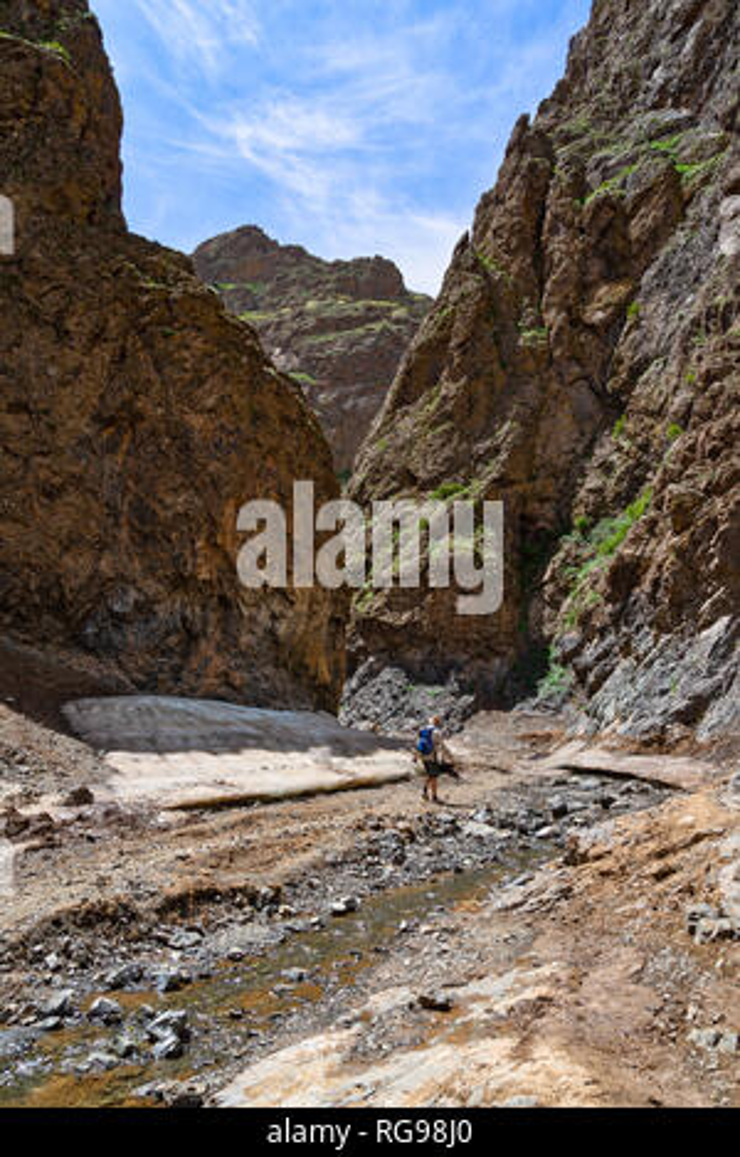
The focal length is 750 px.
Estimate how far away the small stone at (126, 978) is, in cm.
717.6
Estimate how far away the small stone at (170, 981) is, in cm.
718.4
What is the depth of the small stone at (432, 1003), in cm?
594.7
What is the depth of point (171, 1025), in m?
6.176
